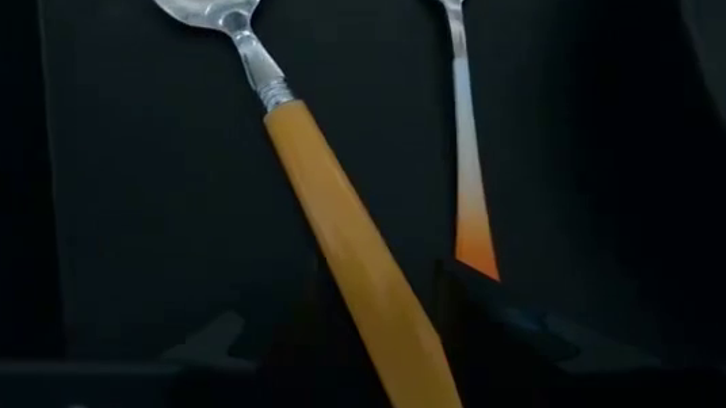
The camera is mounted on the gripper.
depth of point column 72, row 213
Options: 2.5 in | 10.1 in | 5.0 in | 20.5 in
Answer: 5.0 in
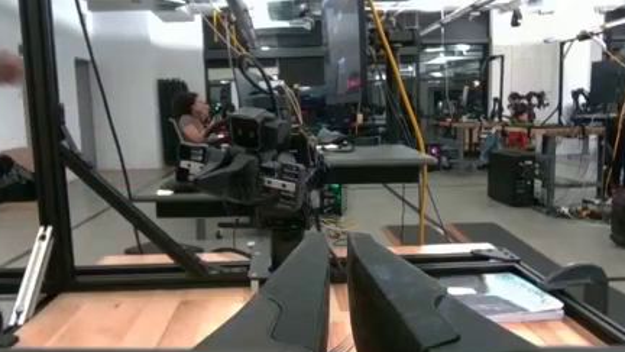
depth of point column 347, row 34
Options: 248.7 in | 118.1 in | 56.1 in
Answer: 56.1 in
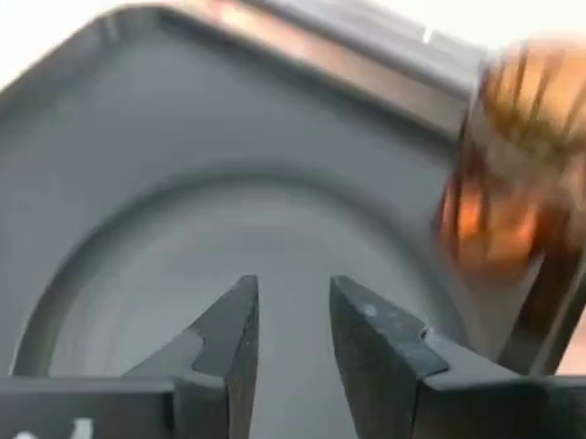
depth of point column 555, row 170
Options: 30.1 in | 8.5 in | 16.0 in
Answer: 8.5 in
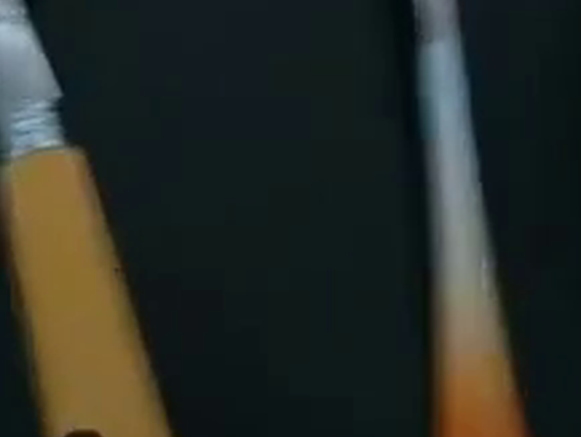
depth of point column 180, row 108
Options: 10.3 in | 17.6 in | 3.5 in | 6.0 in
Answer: 6.0 in
